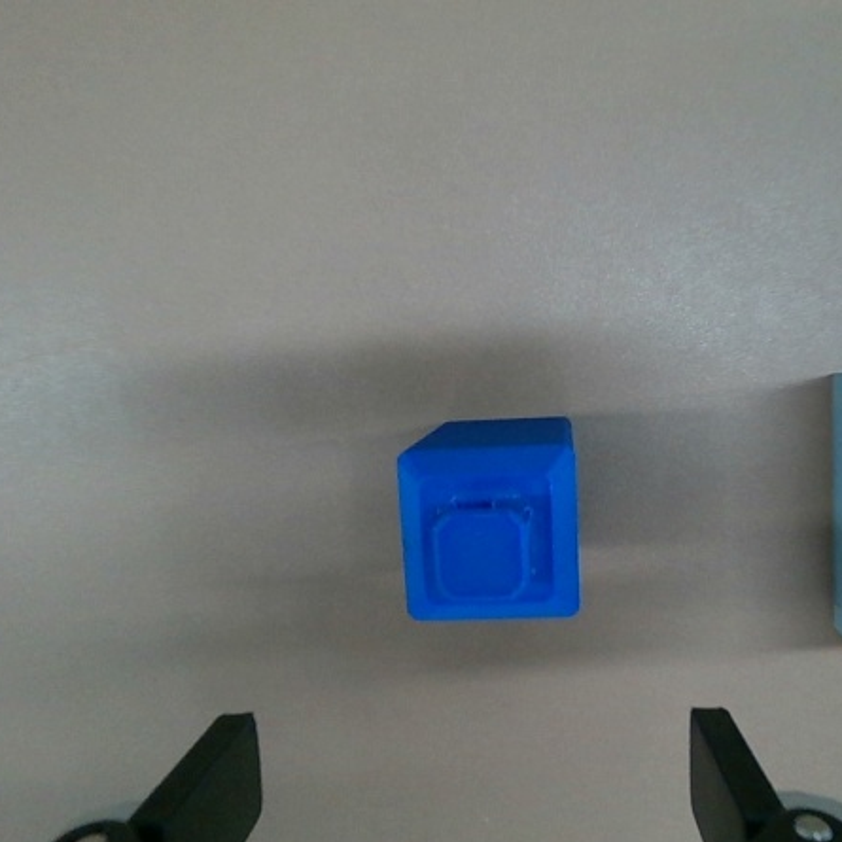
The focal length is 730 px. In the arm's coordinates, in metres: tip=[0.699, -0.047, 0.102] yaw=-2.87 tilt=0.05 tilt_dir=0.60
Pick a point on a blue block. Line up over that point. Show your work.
Blue block: pixel (491, 521)
Spot straight below the gripper: (514, 564)
Gap right in the picture: about 0.000 m
Gap up in the picture: about 0.033 m
Picture right, in the arm's axes = (cos(yaw), sin(yaw)) = (cos(-2.87), sin(-2.87)) = (-0.963, -0.268)
Picture up, in the arm's axes = (-sin(yaw), cos(yaw)) = (0.268, -0.963)
Move = gap right * picture right + gap up * picture up = 0.000 * (-0.963, -0.268) + 0.033 * (0.268, -0.963) = (0.009, -0.032) m
Target = tip + move = (0.699, -0.047) + (0.009, -0.032) = (0.708, -0.079) m
Distance to move = sqrt(0.009^2 + (-0.032)^2) = 0.033 m
Already lined up (within 0.02 m)? 0.033 >= 0.02, so no
